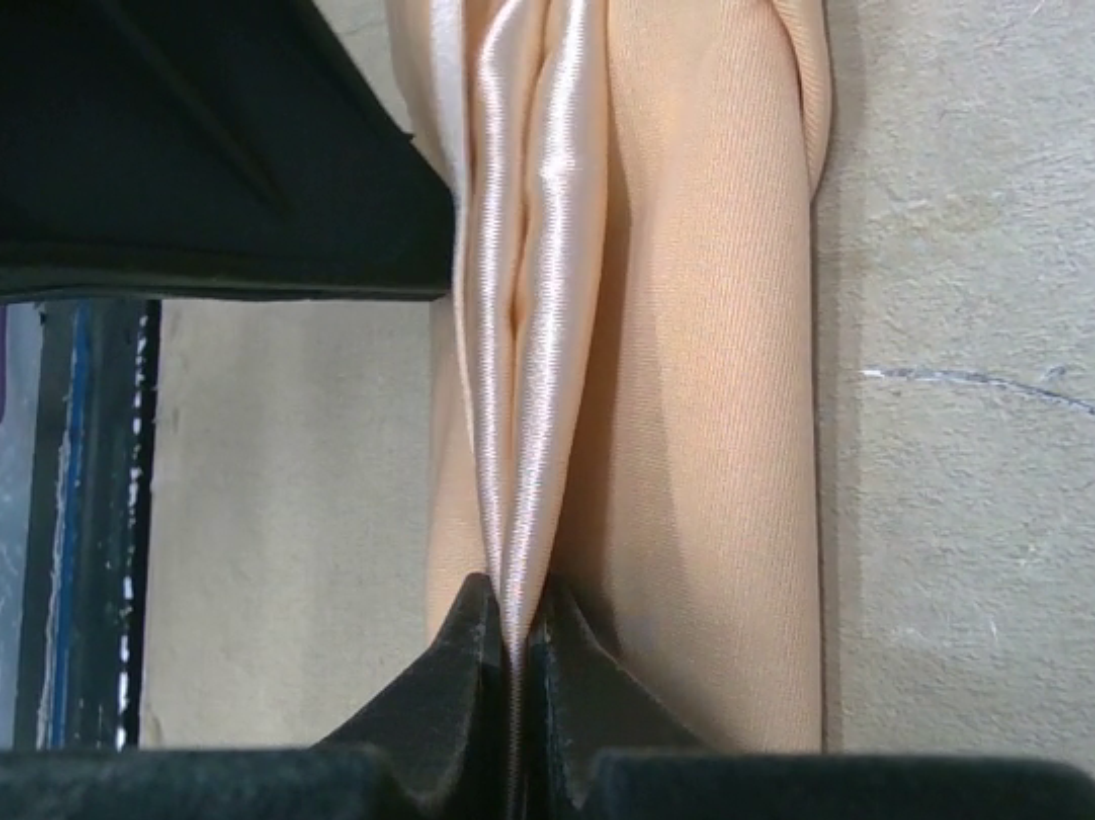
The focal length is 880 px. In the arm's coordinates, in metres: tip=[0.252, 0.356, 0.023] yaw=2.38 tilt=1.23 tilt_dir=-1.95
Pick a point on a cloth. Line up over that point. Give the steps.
Cloth: pixel (626, 116)
Where the gripper would land: (555, 592)
Gap right in the picture ≈ 0.031 m
Gap up in the picture ≈ 0.072 m
Picture right, in the arm's axes = (cos(yaw), sin(yaw)) = (cos(2.38), sin(2.38)) = (-0.724, 0.690)
Picture up, in the arm's axes = (-sin(yaw), cos(yaw)) = (-0.690, -0.724)
Move = gap right * picture right + gap up * picture up = 0.031 * (-0.724, 0.690) + 0.072 * (-0.690, -0.724) = (-0.072, -0.031) m
New position = tip + move = (0.252, 0.356) + (-0.072, -0.031) = (0.180, 0.325) m
Length of the move = sqrt((-0.072)^2 + (-0.031)^2) = 0.078 m
Already lined up (within 0.02 m)? 0.078 >= 0.02, so no
